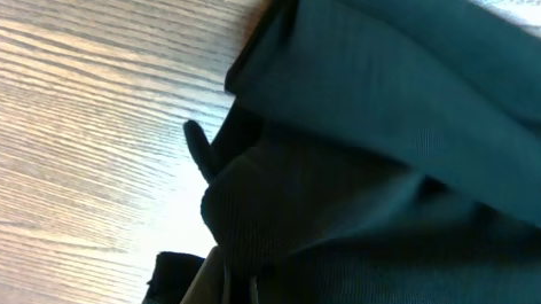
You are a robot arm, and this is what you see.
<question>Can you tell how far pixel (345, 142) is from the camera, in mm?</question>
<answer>about 209 mm</answer>
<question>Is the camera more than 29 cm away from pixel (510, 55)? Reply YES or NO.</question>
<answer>NO</answer>
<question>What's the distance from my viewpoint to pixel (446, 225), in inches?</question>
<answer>about 8.8 in</answer>
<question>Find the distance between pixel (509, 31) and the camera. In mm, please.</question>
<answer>about 190 mm</answer>
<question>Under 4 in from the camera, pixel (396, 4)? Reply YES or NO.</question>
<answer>NO</answer>
